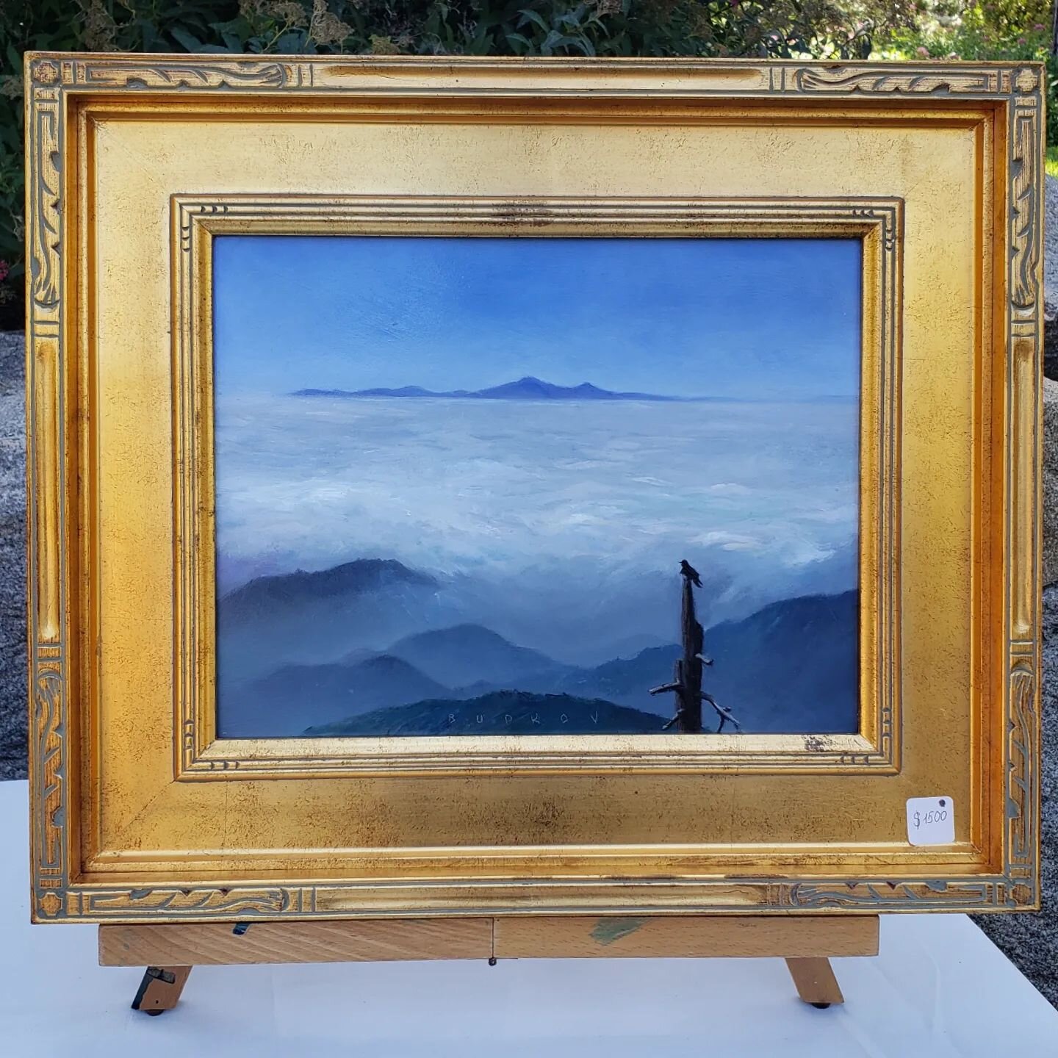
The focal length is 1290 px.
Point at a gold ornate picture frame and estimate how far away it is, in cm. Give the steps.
Location: (493, 180)
Edge pixels: (34, 498), (1034, 469)
Size in the image = √((1034 − 34)² + (498 − 469)²) = 1000 px
Real size ≈ 52.9 cm
Depth = focal length × real size / size in the image = 1290 × 52.9 / 1000 = 68.2 cm
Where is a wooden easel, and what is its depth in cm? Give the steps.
Location: (491, 942)
Edge pixels: (100, 947), (877, 937)
Size in the image = √((877 − 100)² + (947 − 937)²) = 777 px
Real size ≈ 41.6 cm
Depth = focal length × real size / size in the image = 1290 × 41.6 / 777 = 69.1 cm
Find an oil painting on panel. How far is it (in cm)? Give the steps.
Location: (536, 483)
Edge pixels: (219, 483), (854, 483)
Size in the image = 854 − 219 = 635 px
Real size ≈ 34.1 cm
Depth = focal length × real size / size in the image = 1290 × 34.1 / 635 = 69.3 cm
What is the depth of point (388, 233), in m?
0.683
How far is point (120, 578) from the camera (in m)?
0.676
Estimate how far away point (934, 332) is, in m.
0.684
